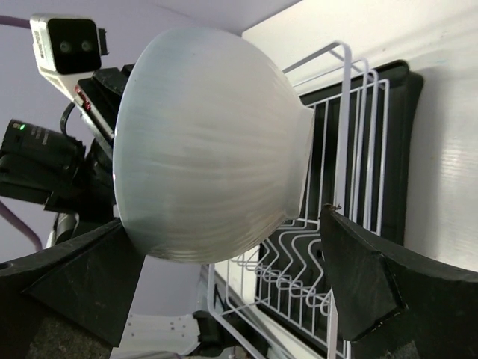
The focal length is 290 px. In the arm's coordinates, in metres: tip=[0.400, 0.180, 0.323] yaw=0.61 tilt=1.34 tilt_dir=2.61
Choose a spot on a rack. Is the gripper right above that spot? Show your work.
Rack: at (279, 278)
Where the gripper would land: right of the image
Offset right in the image ≈ -0.312 m
Offset up in the image ≈ -0.077 m
Image right, in the arm's axes = (cos(yaw), sin(yaw)) = (cos(0.61), sin(0.61)) = (0.820, 0.573)
Image up, in the arm's axes = (-sin(yaw), cos(yaw)) = (-0.573, 0.820)
Move = offset right × image right + offset up × image up = -0.312 × (0.820, 0.573) + (-0.077) × (-0.573, 0.820) = (-0.212, -0.242) m
Goal = tip + move = (0.400, 0.180) + (-0.212, -0.242) = (0.188, -0.062) m
Distance to move = √((-0.212)² + (-0.242)²) = 0.322 m
Lined up (within 0.02 m)? 0.322 ≥ 0.02, so no
